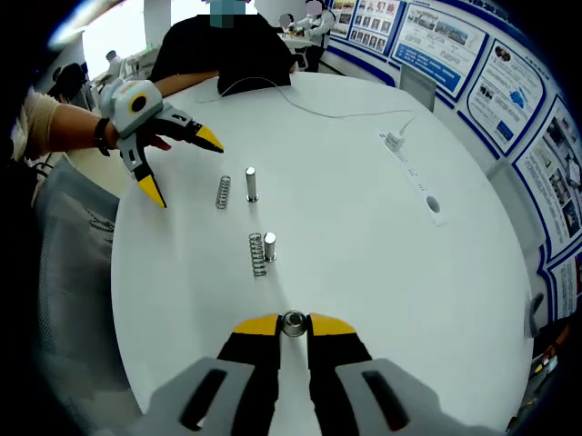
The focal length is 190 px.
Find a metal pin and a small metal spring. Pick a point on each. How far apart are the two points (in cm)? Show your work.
Metal pin: at (251, 177), depth ≈ 22.6 cm
Small metal spring: at (255, 240), depth ≈ 24.3 cm
Offset across the image ≈ 7.8 cm
Depth offset = 24.3 - 22.6 = 1.7 cm
Distance = √(offset across the image² + depth offset²) = √(7.8² + 1.7²) = 8.0 cm
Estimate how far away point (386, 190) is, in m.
0.319
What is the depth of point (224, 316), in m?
0.192
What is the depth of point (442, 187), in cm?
36.1
